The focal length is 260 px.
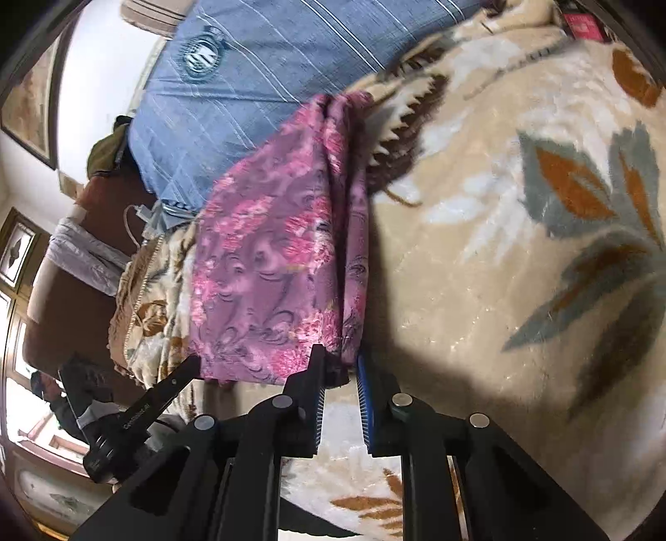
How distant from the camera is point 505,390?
0.079 m

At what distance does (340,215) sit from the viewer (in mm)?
157

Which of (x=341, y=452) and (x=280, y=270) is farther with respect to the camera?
(x=280, y=270)

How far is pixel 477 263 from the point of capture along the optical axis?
0.106 m

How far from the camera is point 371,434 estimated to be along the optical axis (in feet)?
0.213

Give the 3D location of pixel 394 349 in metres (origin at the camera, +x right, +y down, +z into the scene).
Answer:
(0.031, 0.040, 0.123)

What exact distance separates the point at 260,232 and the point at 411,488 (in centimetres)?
18.1

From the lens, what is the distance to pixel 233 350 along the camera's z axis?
6.33 inches

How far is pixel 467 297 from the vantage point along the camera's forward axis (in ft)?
0.344

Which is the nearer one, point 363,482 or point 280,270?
point 363,482

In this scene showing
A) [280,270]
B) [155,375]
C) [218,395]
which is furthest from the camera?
[155,375]

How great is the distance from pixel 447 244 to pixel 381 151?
0.122 meters

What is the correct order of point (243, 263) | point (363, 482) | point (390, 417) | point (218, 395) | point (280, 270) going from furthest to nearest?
point (218, 395)
point (243, 263)
point (280, 270)
point (363, 482)
point (390, 417)

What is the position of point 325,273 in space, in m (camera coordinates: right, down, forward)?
(-0.004, 0.002, 0.138)

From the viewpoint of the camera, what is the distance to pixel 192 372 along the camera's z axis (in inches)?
8.15

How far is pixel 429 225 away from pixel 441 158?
0.051 meters

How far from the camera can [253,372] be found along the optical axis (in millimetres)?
151

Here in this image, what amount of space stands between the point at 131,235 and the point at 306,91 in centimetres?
72.5

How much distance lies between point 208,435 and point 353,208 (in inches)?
5.67

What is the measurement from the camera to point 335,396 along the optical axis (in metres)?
0.137

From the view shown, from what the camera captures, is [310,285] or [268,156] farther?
[268,156]

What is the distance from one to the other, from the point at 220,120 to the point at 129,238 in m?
0.556

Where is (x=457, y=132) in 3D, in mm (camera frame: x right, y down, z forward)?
(81, -93, 139)
